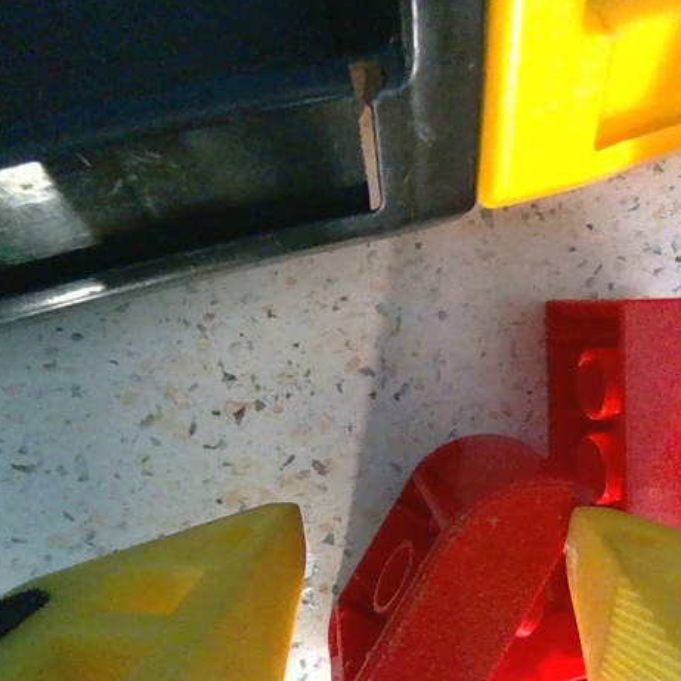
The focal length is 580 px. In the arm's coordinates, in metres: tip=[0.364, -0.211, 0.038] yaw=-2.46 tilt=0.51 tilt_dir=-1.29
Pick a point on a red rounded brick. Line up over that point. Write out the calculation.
Red rounded brick: at (449, 556)
Where the gripper would land: (434, 536)
Offset right in the image ≈ 0.002 m
Offset up in the image ≈ -0.001 m
Image right, in the arm's axes = (cos(yaw), sin(yaw)) = (cos(-2.46), sin(-2.46)) = (-0.777, -0.630)
Image up, in the arm's axes = (-sin(yaw), cos(yaw)) = (0.630, -0.777)
Move = offset right * image right + offset up * image up = 0.002 * (-0.777, -0.630) + (-0.001) * (0.630, -0.777) = (-0.002, 0.000) m
New position = tip + move = (0.364, -0.211) + (-0.002, 0.000) = (0.362, -0.211) m
Length of the move = sqrt((-0.002)^2 + 0.000^2) = 0.002 m
Already lined up (within 0.02 m)? 0.002 < 0.02, so yes
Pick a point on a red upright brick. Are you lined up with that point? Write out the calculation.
Red upright brick: at (649, 415)
Where the gripper would land: (434, 536)
Offset right in the image ≈ 0.035 m
Offset up in the image ≈ 0.019 m
Image right, in the arm's axes = (cos(yaw), sin(yaw)) = (cos(-2.46), sin(-2.46)) = (-0.777, -0.630)
Image up, in the arm's axes = (-sin(yaw), cos(yaw)) = (0.630, -0.777)
Move = offset right * image right + offset up * image up = 0.035 * (-0.777, -0.630) + 0.019 * (0.630, -0.777) = (-0.015, -0.037) m
New position = tip + move = (0.364, -0.211) + (-0.015, -0.037) = (0.349, -0.248) m
Length of the move = sqrt((-0.015)^2 + (-0.037)^2) = 0.040 m
Lined up (within 0.02 m)? 0.040 >= 0.02, so no
